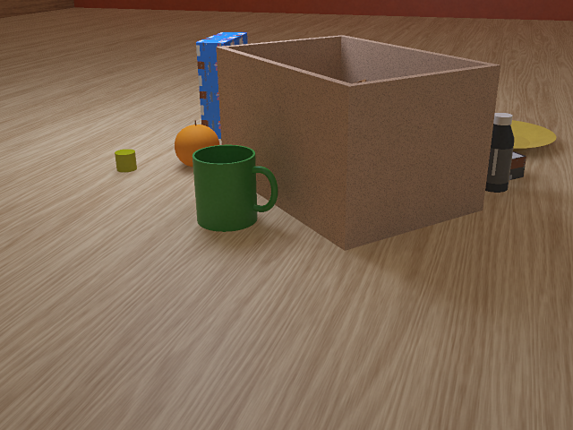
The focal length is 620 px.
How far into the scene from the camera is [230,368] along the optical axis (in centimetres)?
60.4

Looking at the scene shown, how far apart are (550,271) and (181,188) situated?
0.591 metres

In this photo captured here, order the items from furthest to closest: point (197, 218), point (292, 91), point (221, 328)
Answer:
point (197, 218) → point (292, 91) → point (221, 328)

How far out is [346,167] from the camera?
0.787 m

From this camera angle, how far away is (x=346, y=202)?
0.805 meters

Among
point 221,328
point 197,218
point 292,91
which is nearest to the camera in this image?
point 221,328

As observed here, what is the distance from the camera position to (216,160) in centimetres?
93.7

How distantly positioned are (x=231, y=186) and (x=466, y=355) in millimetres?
400

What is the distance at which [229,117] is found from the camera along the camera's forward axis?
106.0 centimetres

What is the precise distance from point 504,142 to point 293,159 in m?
0.349

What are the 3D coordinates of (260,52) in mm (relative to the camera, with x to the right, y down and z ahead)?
(-44, -282, 1079)

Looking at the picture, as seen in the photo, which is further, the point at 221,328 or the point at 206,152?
the point at 206,152

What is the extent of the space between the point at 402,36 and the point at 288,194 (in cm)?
203.8

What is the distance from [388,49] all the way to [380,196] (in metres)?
0.335

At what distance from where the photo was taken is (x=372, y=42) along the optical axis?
3.533 ft

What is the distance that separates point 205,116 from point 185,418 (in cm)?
86.0

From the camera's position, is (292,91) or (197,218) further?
(197,218)

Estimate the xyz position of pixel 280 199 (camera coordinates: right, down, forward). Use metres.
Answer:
(-0.009, -0.024, 0.961)

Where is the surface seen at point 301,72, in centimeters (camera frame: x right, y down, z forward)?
(2.0, -19.1, 83.2)

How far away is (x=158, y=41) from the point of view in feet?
8.765

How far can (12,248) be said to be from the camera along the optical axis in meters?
0.851

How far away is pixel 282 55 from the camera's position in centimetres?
110.3
